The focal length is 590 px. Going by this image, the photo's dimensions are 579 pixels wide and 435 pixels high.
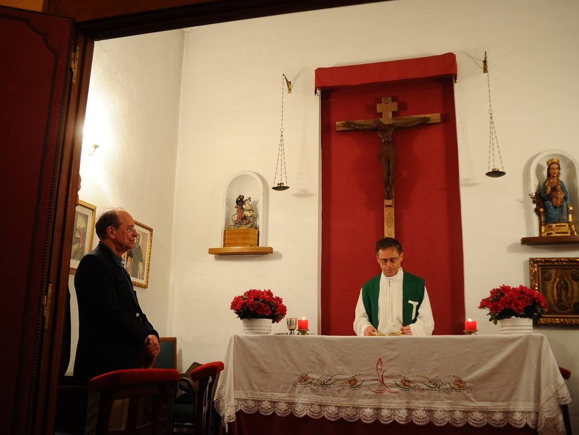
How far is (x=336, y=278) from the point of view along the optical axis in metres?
6.72

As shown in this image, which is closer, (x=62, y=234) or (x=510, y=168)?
(x=62, y=234)

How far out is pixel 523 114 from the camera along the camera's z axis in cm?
646

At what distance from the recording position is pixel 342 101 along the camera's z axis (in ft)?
23.5

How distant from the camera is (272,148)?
282 inches

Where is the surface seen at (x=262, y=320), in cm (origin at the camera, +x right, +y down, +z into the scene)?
(-21, 79, 449)

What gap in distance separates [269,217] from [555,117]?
133 inches

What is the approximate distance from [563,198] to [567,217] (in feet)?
0.64

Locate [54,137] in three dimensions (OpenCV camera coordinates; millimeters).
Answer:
(-1018, -348, 2551)

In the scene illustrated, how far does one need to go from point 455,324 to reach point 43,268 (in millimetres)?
4812

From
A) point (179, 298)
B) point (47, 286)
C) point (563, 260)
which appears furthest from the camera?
point (179, 298)

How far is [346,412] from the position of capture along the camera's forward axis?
3760 mm

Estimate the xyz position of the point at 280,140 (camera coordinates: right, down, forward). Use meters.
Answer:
(-0.11, -0.93, 7.16)

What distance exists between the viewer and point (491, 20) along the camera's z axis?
6.80 meters

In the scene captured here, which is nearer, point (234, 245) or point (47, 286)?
point (47, 286)

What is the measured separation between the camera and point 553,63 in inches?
255

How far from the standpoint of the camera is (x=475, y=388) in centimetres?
366

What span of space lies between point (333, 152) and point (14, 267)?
5.05 m

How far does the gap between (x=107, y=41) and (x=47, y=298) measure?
13.5 feet

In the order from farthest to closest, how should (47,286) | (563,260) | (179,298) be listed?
(179,298), (563,260), (47,286)

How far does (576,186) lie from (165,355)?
15.5 ft

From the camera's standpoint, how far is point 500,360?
3662 mm
